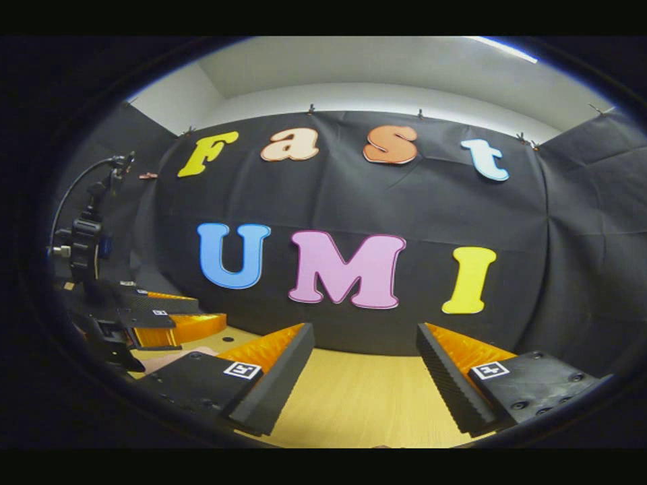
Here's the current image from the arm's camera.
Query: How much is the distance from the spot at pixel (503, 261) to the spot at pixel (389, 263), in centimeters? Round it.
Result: Around 44 centimeters.
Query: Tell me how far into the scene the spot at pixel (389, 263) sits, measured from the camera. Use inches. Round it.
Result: Maybe 24 inches.
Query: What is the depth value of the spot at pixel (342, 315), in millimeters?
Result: Somewhere near 646 millimeters.
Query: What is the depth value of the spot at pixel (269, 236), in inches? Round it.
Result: Depth: 28 inches.
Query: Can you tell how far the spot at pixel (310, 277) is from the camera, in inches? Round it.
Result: Somewhere near 26 inches.
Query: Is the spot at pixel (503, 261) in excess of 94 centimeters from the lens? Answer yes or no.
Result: No.
